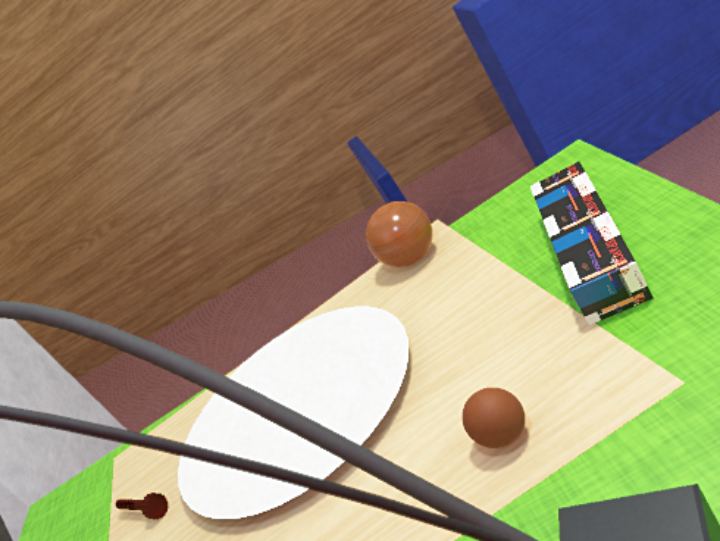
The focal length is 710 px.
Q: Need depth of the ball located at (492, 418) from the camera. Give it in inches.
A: 17.8
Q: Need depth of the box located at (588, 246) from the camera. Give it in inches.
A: 21.2
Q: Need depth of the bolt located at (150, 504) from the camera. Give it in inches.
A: 24.2
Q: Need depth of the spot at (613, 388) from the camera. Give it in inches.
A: 18.3
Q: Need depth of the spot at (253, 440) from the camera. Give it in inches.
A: 25.0
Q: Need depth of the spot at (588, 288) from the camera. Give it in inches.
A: 20.0
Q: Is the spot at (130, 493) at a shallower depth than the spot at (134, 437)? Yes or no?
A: No.
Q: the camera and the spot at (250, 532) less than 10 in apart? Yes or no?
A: No.
